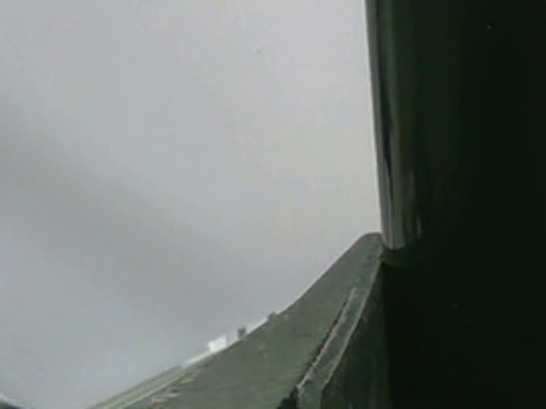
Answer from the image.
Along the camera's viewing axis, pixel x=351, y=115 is 68 cm out.
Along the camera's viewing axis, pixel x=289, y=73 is 66 cm out.
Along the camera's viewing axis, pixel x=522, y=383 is 11 cm out.
